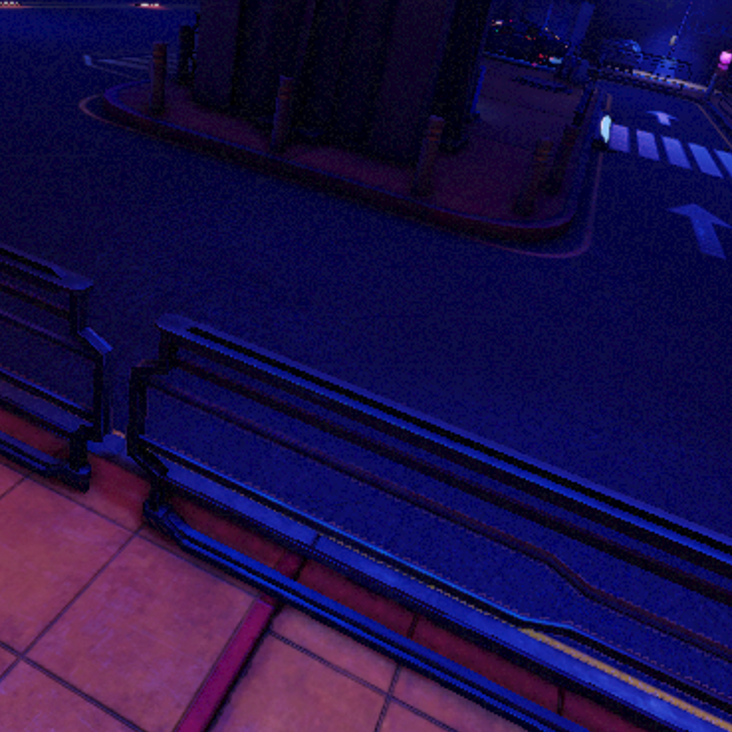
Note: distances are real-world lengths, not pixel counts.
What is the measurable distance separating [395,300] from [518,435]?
197 centimetres

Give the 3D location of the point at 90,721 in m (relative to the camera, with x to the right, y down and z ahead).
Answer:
(-1.06, 1.32, 2.64)

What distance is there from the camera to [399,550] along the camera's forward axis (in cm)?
385

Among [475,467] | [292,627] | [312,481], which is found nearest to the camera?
[475,467]

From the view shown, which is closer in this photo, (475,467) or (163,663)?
(475,467)

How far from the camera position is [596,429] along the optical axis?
17.1 feet

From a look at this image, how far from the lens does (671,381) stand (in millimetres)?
6069

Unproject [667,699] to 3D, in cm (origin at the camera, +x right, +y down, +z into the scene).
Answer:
(148, 159, 349)

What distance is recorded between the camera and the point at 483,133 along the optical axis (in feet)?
41.0

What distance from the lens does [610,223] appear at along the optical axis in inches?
384

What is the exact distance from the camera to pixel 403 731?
2.88 m

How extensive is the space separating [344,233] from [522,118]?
9558 mm

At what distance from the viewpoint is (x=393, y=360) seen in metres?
5.42

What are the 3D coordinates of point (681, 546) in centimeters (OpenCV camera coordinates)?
(104, 57, 226)

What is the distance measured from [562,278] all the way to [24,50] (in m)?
11.6

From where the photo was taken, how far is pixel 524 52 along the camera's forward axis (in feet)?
83.4

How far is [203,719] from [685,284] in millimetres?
7622

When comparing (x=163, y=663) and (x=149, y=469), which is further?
(x=149, y=469)

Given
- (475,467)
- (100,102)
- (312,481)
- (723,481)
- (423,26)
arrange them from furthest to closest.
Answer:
(100,102) > (423,26) > (723,481) > (312,481) > (475,467)

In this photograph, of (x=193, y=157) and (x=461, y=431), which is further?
(x=193, y=157)

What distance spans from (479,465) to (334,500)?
1816 mm

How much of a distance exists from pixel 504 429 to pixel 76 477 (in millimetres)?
3005

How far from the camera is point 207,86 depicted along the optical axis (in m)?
10.1
